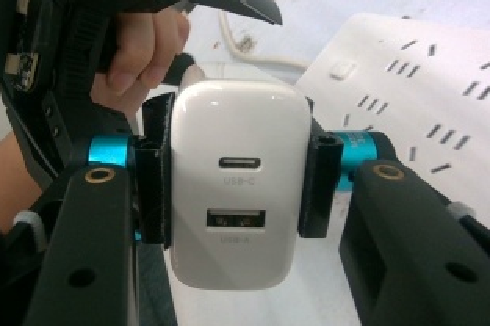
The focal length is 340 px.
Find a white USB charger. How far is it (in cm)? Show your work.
Location: (234, 185)
Edge pixels: (239, 289), (241, 78)
Size in the image = √((241 - 239)² + (289 - 78)²) = 211 px
Physical size ≈ 5.9 cm
Distance = focal length · physical size / size in the image = 340 · 5.9 / 211 = 9.5 cm
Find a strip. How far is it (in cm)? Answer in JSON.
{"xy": [446, 82], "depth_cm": 16.6}
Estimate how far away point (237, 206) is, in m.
0.091
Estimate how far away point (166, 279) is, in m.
0.369
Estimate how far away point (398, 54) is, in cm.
19.2
